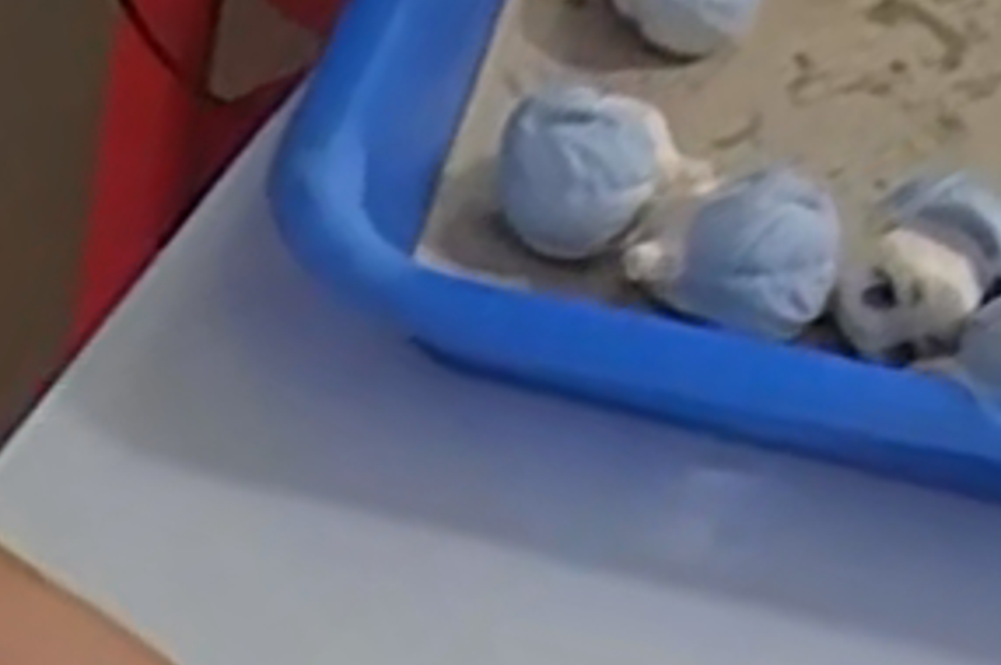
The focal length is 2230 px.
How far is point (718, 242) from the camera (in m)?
0.30
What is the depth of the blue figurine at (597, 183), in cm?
32.3
